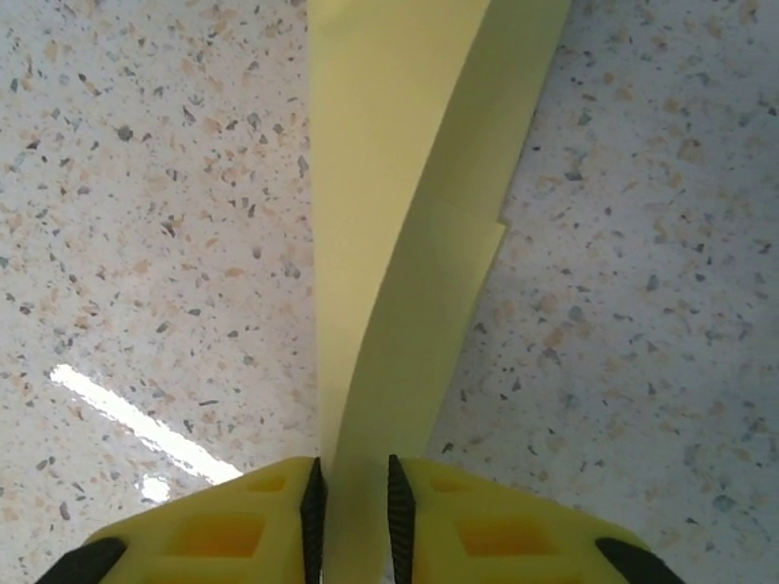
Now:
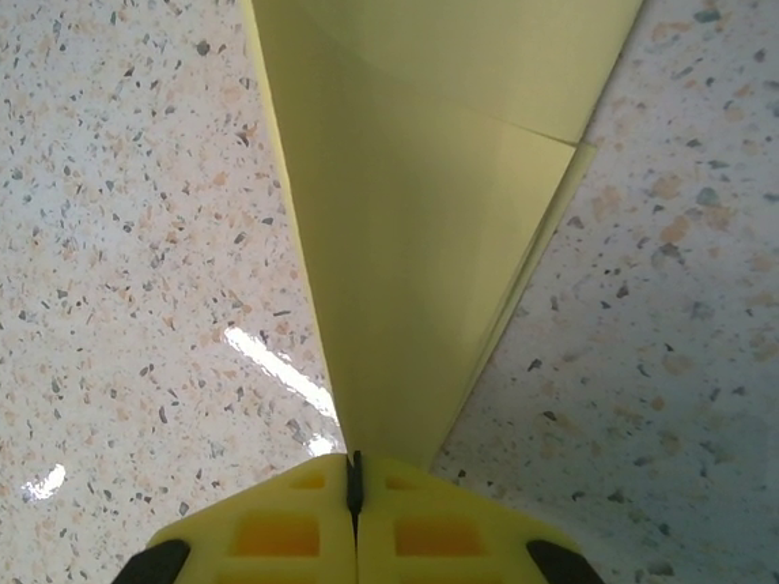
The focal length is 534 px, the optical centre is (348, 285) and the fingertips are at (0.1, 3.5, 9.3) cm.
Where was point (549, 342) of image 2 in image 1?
[459, 428]
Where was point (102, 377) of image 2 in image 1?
out of view
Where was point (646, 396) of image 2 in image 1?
[534, 471]
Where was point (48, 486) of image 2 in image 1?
out of view
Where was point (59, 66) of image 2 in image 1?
out of view
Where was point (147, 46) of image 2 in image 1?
[57, 122]
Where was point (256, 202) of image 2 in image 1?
[182, 292]
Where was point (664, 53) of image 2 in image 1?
[544, 200]
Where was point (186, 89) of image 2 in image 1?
[104, 172]
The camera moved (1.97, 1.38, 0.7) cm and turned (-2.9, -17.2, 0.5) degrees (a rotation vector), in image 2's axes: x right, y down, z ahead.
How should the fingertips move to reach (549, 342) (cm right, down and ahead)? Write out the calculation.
Match in image 1: (459, 428)
Lens distortion: small
Corrected for the turn = (459, 428) rotated by (2.9, 17.2, -0.5) degrees = (642, 412)
Shift in x = 642 - 549 = 93 px
Pixels from centre = 642 - 348 = 294 px
Depth = (focal length * move right - pixels from centre * move ahead) / shift = (534 * 1.97 - 294 * 0.7) / 93 = (1051.98 - 205.8) / 93 = 846.18 / 93 = 9.1 cm
Right of the camera = (x - centre x) * depth / focal length = (549 - 348) * 9.1 / 534 = 3.4 cm
Down from the camera = (y - centre y) * depth / focal length = (342 - 285) * 9.1 / 534 = 1.0 cm
Offset = (right, down, depth) - fingertips = (3.4, 1.0, 9.1) - (0.1, 3.5, 9.3) = (3.3, -2.5, -0.2) cm
Would the fingertips close on that exact spot? no
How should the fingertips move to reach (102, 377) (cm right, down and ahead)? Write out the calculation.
Match in image 1: out of view, so can't triangulate
Depth ~ 13.8 cm
Right of the camera = (x - centre x) * depth / focal length = (102 - 348) * 13.8 / 534 = -6.4 cm
Down from the camera = (y - centre y) * depth / focal length = (377 - 285) * 13.8 / 534 = 2.4 cm
Offset = (right, down, depth) - fingertips = (-6.4, 2.4, 13.8) - (0.1, 3.5, 9.3) = (-6.5, -1.1, 4.5) cm
Would the fingertips close on that exact spot? no
